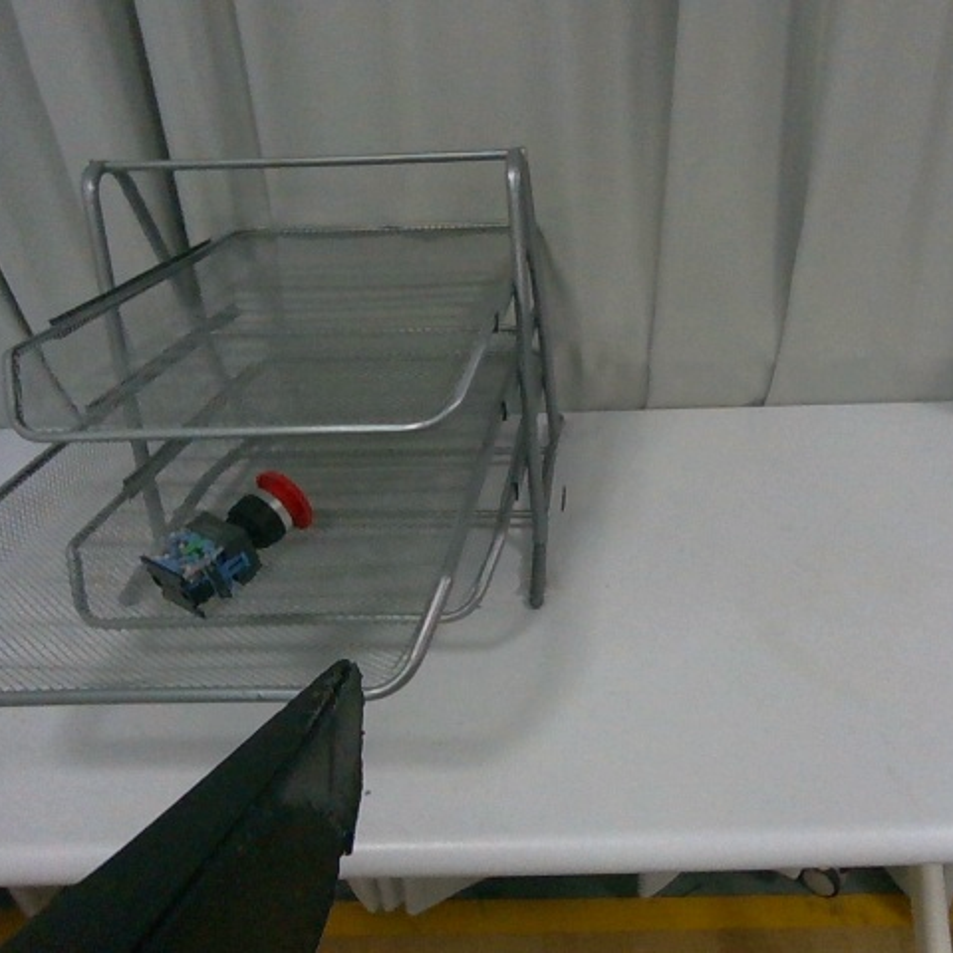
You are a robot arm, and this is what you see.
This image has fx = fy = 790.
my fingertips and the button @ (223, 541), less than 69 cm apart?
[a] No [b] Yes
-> [b] Yes
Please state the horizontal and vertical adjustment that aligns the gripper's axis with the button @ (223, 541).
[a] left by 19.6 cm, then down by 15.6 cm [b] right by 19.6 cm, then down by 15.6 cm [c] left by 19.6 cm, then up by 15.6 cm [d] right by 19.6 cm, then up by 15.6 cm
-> [a] left by 19.6 cm, then down by 15.6 cm
